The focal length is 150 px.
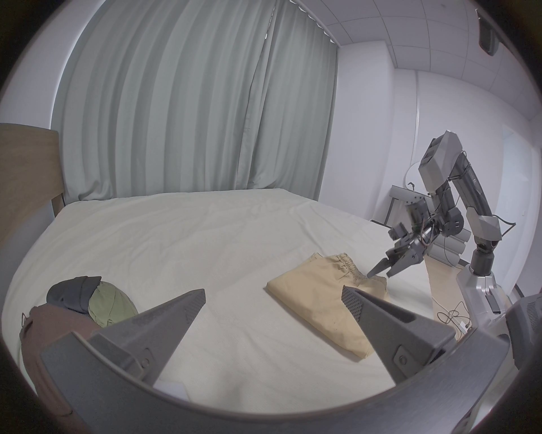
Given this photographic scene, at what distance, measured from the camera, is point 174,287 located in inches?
10.62

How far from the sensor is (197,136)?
95.4cm

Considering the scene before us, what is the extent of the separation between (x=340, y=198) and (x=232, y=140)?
1.701 metres

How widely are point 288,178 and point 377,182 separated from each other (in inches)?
52.97

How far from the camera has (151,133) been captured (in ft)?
2.342

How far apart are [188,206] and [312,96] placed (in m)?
1.879

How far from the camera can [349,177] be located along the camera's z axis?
194.2 cm

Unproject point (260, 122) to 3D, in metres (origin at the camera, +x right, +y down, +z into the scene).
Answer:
(-0.099, -0.894, 1.246)

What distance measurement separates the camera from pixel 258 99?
107.1cm

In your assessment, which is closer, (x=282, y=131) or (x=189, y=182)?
(x=189, y=182)

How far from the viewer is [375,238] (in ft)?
2.229

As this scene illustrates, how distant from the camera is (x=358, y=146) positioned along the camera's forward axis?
1.757 meters

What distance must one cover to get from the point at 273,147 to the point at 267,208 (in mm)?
832

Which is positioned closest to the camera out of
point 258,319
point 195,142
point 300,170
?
point 258,319

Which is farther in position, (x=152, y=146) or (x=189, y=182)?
(x=189, y=182)

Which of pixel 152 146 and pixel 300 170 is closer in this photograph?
pixel 152 146

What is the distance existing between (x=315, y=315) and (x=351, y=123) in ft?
7.744

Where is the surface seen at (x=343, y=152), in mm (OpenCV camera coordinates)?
(1048, -935, 1890)

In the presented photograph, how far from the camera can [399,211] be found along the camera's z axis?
1898mm

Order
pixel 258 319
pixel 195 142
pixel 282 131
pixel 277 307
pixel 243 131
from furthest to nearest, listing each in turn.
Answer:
pixel 282 131 > pixel 243 131 > pixel 195 142 > pixel 277 307 > pixel 258 319

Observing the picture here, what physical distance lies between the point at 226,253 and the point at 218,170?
0.975m

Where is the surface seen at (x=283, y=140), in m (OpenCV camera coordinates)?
(0.132, -0.814, 1.455)

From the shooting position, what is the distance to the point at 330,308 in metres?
0.250
